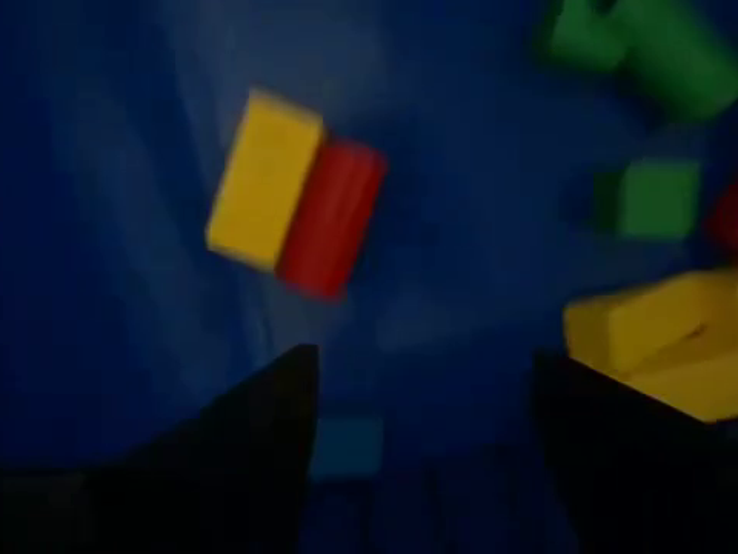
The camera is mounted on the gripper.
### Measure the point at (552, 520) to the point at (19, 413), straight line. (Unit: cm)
23.7 cm

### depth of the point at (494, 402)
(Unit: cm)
24.0 cm

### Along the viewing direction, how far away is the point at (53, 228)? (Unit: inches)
8.6 in

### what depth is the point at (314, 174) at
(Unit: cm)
19.5 cm

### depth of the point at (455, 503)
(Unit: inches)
7.7 in

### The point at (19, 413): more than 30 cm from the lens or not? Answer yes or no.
no

